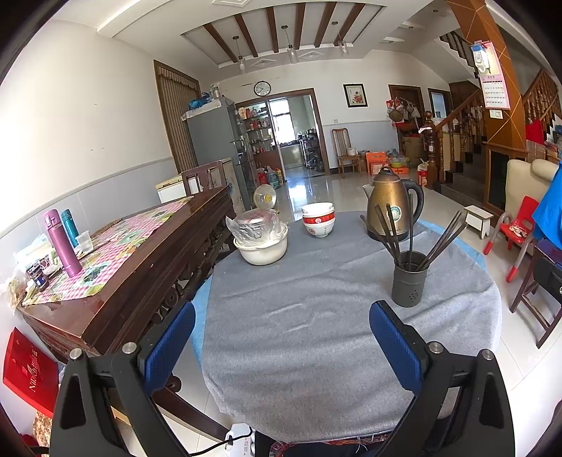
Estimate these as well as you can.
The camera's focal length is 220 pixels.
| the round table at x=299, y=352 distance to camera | 14.8 in |
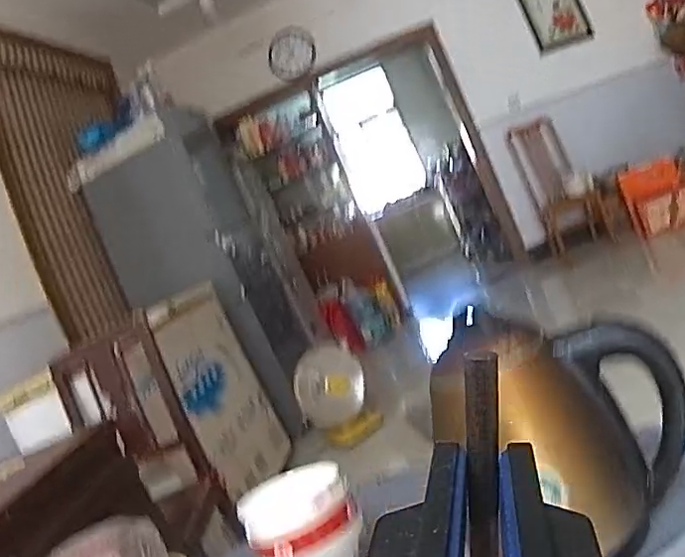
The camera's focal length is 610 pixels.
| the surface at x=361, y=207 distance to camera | 184.7 in |
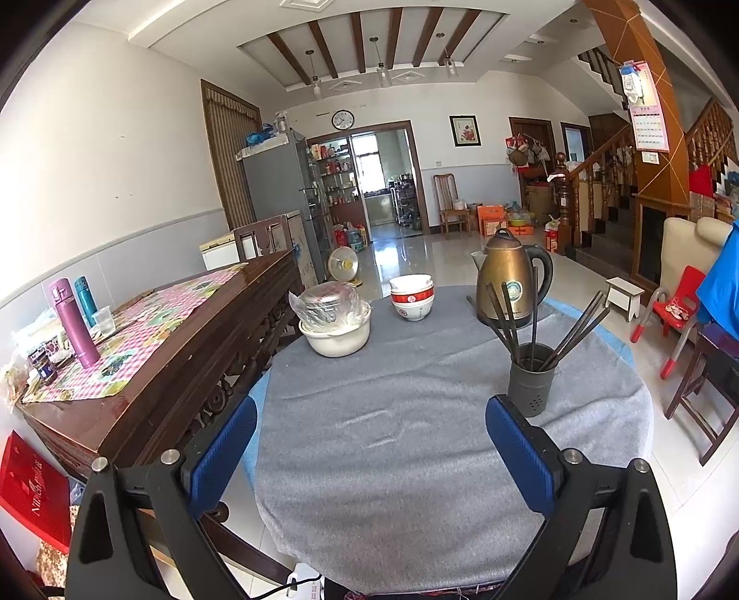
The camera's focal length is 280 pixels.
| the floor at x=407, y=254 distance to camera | 145.9 in |
